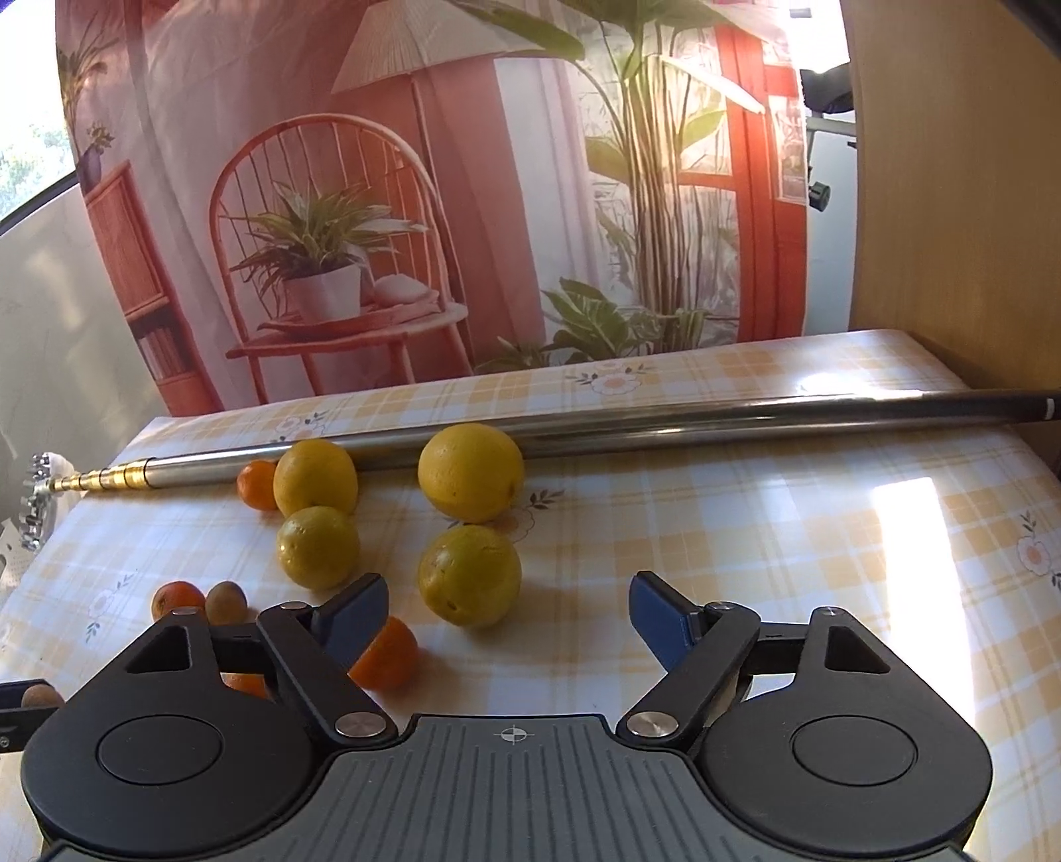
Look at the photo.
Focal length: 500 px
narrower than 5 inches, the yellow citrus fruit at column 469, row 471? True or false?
true

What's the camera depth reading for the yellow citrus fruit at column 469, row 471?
10.0 inches

